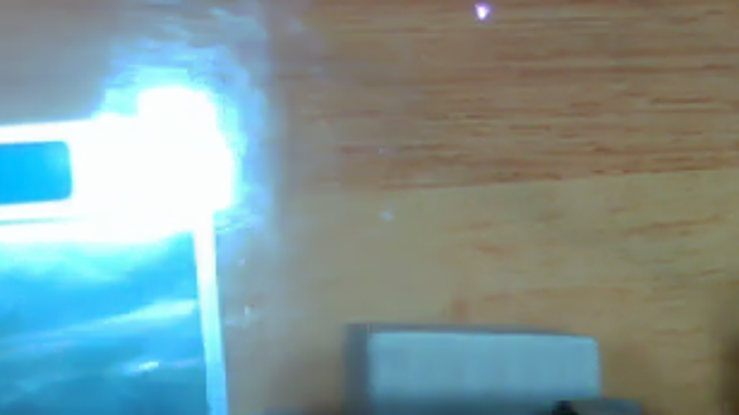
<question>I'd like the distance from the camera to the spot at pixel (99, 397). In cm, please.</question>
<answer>Close to 26.0 centimeters.</answer>
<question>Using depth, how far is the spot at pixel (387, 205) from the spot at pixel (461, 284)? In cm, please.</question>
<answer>Approximately 2.8 centimeters.</answer>
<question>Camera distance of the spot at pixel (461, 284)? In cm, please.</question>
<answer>It's 28.7 centimeters away.</answer>
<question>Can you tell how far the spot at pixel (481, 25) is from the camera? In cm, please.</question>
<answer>29.1 centimeters.</answer>
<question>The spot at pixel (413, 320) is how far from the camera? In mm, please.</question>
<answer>I'd estimate 285 millimeters.</answer>
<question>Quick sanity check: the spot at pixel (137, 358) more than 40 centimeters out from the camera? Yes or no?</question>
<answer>no</answer>
